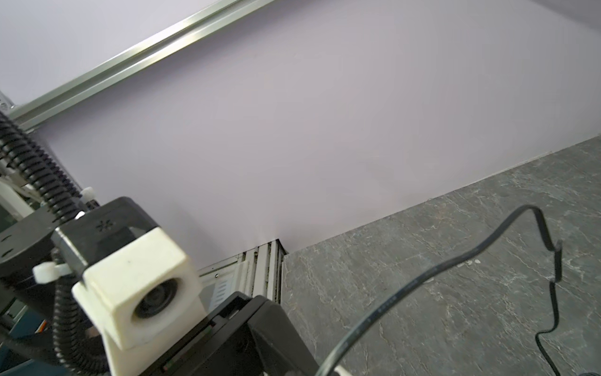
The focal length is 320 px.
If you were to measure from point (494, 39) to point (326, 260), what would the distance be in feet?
1.399

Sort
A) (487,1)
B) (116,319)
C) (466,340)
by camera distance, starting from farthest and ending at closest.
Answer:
(487,1)
(466,340)
(116,319)

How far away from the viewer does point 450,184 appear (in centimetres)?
61.5

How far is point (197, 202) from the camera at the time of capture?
625mm

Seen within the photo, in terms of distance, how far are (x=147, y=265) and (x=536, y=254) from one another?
456 millimetres

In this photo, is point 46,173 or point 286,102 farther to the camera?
point 286,102

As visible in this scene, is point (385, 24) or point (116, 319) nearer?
point (116, 319)

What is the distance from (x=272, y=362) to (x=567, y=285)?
36.4 cm

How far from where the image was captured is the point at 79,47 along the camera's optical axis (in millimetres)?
493

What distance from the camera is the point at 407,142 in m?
0.576

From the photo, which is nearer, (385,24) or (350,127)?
(385,24)

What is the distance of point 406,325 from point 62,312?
362mm

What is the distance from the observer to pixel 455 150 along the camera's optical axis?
0.584m

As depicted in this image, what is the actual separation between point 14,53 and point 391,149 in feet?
2.004

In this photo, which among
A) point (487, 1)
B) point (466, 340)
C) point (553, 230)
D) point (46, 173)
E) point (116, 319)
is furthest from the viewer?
point (487, 1)

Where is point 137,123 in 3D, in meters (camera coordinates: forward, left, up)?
(0.555, 0.276, 0.100)

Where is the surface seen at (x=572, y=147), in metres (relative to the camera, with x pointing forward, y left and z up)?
(0.520, -0.452, 0.061)

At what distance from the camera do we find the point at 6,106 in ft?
1.718

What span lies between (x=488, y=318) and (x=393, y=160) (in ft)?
1.004

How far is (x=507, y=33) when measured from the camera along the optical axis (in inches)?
19.80

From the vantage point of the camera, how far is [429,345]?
1.172 ft

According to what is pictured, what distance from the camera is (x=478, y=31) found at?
501mm

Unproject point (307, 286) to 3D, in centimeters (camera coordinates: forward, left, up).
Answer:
(52.1, -1.3, -15.4)
